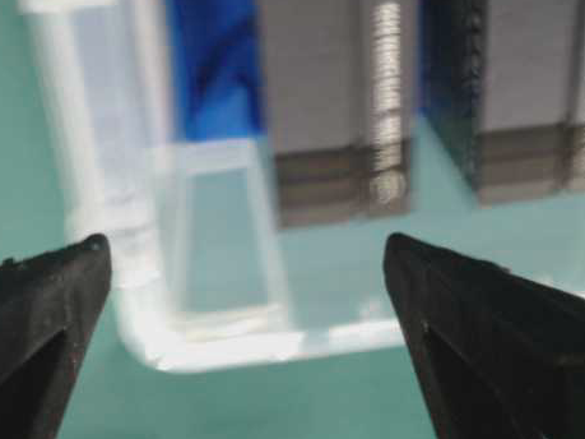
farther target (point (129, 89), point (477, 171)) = point (477, 171)
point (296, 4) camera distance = 0.276 m
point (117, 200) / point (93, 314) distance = 0.094 m
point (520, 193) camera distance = 0.321 m
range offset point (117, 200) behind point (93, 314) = 0.090 m
